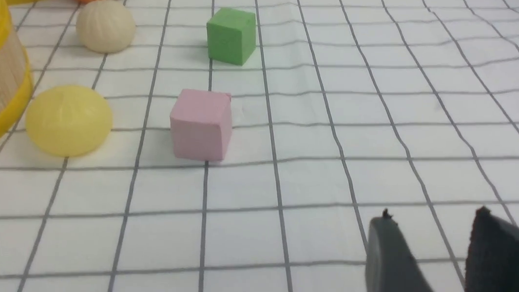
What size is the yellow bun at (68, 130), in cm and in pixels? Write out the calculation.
True span ≈ 4.8 cm
Edges: (68, 85), (68, 156)
Span in pixels = 156 − 85 = 71 px
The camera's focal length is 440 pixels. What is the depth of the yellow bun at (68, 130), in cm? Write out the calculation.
Distance from the camera = focal length × true span ÷ span in pixels = 440 × 4.8 ÷ 71 = 29.7 cm
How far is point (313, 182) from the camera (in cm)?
29.6
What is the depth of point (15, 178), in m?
0.297
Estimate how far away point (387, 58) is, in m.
0.408
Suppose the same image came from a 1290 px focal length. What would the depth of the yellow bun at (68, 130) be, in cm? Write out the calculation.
Distance from the camera = focal length × true span ÷ span in pixels = 1290 × 4.8 ÷ 71 = 87.2 cm
